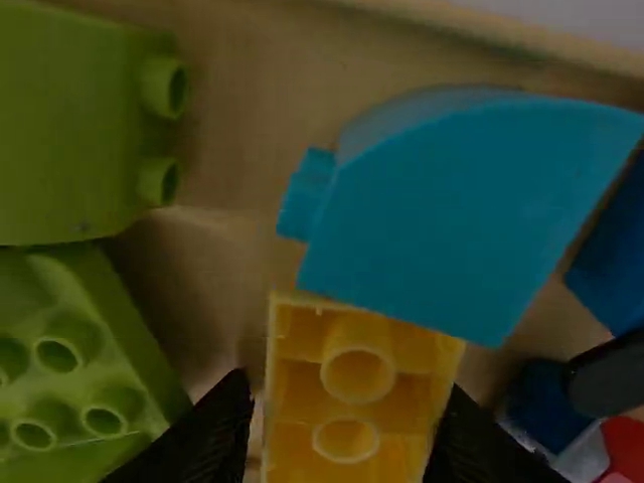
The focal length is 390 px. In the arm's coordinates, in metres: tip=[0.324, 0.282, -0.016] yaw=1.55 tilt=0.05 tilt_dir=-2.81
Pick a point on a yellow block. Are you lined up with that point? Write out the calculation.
Yellow block: pixel (352, 386)
Going straight down, the gripper lands at: (332, 387)
Error right in the image ≈ 0.004 m
Error up in the image ≈ 0.021 m
Image right, in the arm's axes = (cos(yaw), sin(yaw)) = (cos(1.55), sin(1.55)) = (0.021, 1.000)
Image up, in the arm's axes = (-sin(yaw), cos(yaw)) = (-1.000, 0.021)
Move = error right * image right + error up * image up = 0.004 * (0.021, 1.000) + 0.021 * (-1.000, 0.021) = (-0.021, 0.004) m
Goal = tip + move = (0.324, 0.282) + (-0.021, 0.004) = (0.303, 0.286) m
Length of the move = sqrt((-0.021)^2 + 0.004^2) = 0.021 m
Lined up (within 0.02 m)? 0.021 >= 0.02, so no
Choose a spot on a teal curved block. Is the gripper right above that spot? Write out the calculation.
Teal curved block: pixel (463, 211)
Going straight down, the gripper lands at: (332, 387)
Error right in the image ≈ 0.016 m
Error up in the image ≈ 0.054 m
Image right, in the arm's axes = (cos(yaw), sin(yaw)) = (cos(1.55), sin(1.55)) = (0.021, 1.000)
Image up, in the arm's axes = (-sin(yaw), cos(yaw)) = (-1.000, 0.021)
Move = error right * image right + error up * image up = 0.016 * (0.021, 1.000) + 0.054 * (-1.000, 0.021) = (-0.054, 0.017) m
Goal = tip + move = (0.324, 0.282) + (-0.054, 0.017) = (0.270, 0.299) m
Length of the move = sqrt((-0.054)^2 + 0.017^2) = 0.057 m
Lined up (within 0.02 m)? 0.057 >= 0.02, so no
